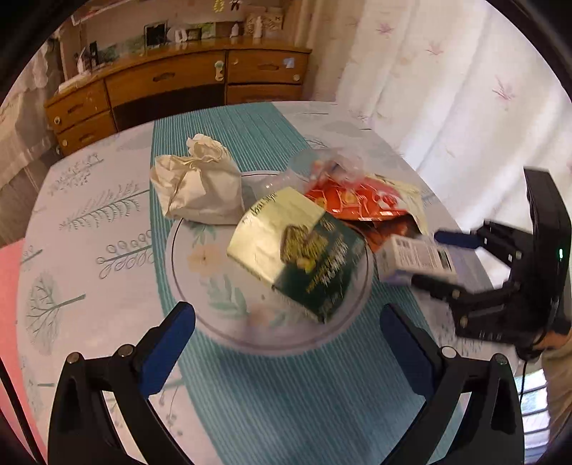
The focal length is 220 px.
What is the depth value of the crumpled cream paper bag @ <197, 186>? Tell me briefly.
Around 15.0 cm.
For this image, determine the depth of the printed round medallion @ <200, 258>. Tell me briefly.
About 18.8 cm.
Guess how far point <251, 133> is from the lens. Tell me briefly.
That's 30.3 cm.
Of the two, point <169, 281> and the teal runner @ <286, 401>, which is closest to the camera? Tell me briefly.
That's the teal runner @ <286, 401>.
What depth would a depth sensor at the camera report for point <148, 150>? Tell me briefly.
Roughly 25.9 cm.
